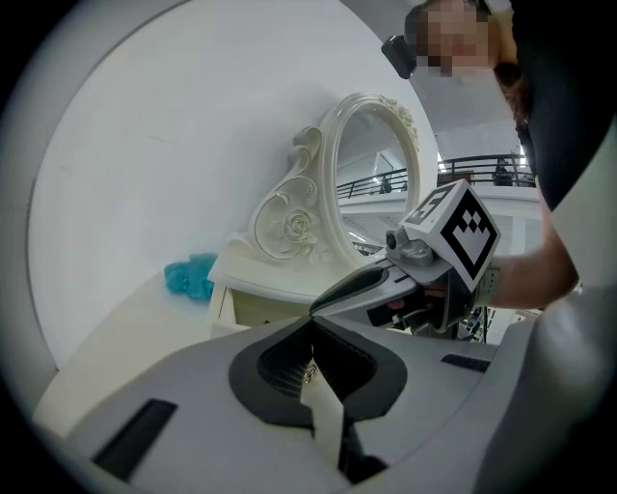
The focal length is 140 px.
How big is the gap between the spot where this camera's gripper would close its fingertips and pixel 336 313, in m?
0.02

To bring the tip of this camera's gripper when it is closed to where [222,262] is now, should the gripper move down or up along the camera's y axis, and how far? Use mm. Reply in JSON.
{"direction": "up", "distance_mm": 30}

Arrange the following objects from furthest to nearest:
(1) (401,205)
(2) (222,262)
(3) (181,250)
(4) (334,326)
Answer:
(1) (401,205) > (3) (181,250) > (2) (222,262) > (4) (334,326)

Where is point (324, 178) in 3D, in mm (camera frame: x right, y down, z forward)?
(31, -153, 309)

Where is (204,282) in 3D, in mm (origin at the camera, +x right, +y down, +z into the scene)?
(-173, 58, 205)

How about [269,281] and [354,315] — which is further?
[269,281]

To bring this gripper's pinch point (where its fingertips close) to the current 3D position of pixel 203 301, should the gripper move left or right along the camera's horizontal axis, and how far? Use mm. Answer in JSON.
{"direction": "left", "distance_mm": 191}

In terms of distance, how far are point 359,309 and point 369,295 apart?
0.01 m

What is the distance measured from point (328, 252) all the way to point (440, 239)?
28.2 cm

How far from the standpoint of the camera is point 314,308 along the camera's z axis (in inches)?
5.43

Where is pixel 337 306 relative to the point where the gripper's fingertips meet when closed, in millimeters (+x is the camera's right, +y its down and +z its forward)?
(17, 0, 13)

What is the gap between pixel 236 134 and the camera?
25.3 cm

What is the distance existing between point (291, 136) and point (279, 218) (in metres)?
0.22

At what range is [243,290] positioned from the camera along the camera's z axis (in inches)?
6.02

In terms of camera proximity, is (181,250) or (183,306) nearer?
(183,306)

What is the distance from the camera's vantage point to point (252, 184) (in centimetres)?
28.9

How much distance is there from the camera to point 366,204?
1.572ft

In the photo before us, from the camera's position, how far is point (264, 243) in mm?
279

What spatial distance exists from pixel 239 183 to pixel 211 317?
25.7 centimetres

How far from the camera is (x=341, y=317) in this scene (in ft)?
0.38

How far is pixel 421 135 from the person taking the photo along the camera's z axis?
1.770 ft

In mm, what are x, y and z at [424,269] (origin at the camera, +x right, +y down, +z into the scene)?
(92, 19, 99)

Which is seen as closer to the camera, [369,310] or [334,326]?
[334,326]

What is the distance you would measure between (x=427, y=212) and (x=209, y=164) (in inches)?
14.36

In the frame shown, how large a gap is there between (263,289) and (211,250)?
0.18 metres

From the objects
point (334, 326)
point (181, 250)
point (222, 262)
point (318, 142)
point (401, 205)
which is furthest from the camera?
point (401, 205)

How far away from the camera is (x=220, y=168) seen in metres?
0.25
